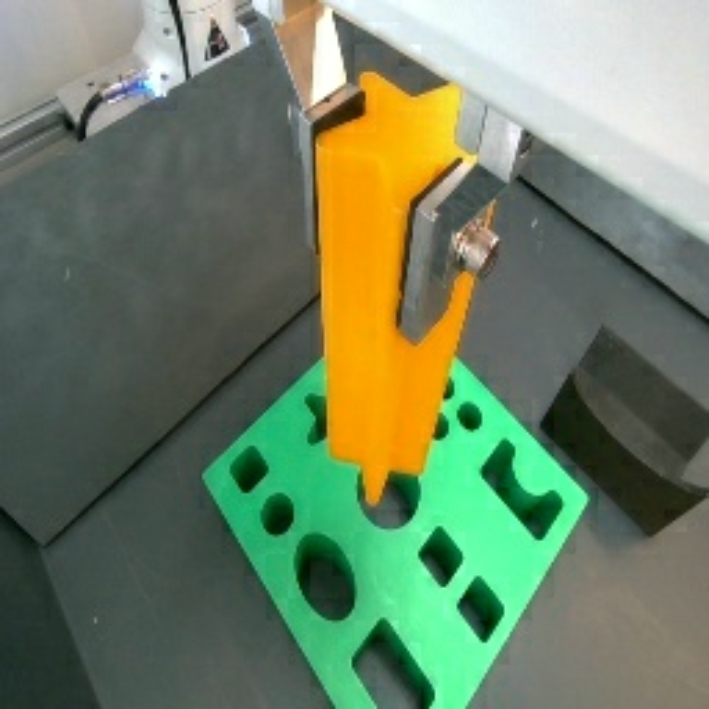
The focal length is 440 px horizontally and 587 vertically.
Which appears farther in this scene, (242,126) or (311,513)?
(242,126)

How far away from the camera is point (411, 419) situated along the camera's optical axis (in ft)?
0.645

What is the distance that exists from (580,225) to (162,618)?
58.8 cm

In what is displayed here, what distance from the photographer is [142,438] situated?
415 millimetres

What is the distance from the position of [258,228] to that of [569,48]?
415 mm

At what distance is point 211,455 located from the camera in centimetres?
42.4

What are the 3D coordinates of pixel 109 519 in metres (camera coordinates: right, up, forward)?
(-0.218, -0.112, 0.396)

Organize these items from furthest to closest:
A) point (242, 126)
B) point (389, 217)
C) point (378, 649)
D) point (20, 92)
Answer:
1. point (20, 92)
2. point (242, 126)
3. point (378, 649)
4. point (389, 217)

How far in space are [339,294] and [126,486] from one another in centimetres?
34.8

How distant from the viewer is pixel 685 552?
38.6 cm

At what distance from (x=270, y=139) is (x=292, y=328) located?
15.3cm

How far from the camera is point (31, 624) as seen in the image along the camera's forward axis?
0.323 metres

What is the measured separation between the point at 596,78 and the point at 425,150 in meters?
0.062

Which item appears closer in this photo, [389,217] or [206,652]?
[389,217]

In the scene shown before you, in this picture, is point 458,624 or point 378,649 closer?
point 458,624

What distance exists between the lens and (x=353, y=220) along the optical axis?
133 mm

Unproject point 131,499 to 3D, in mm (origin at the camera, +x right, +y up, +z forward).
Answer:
(-201, -100, 404)

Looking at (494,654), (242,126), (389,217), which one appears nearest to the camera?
(389,217)

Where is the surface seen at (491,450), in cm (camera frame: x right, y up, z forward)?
(12.6, -6.0, 37.4)

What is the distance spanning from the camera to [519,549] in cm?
33.7

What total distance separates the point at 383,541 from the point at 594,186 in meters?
0.487

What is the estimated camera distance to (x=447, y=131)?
13.4cm

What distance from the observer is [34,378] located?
14.35 inches
